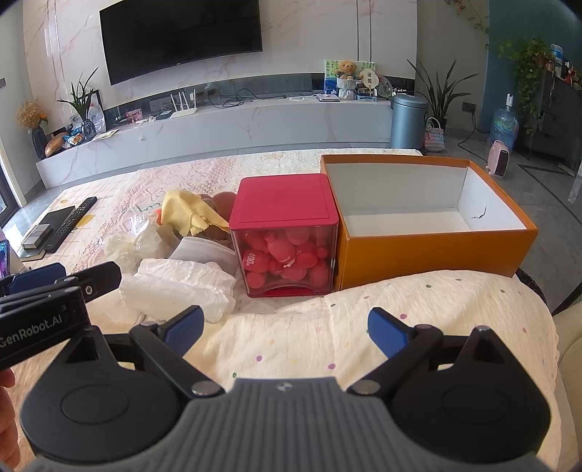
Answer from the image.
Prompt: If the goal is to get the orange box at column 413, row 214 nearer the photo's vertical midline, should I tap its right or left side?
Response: Right

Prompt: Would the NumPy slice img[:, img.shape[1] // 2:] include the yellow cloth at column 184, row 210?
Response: No

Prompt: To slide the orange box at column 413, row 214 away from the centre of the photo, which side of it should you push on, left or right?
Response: Left

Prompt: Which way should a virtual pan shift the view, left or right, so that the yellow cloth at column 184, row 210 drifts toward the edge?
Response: Right

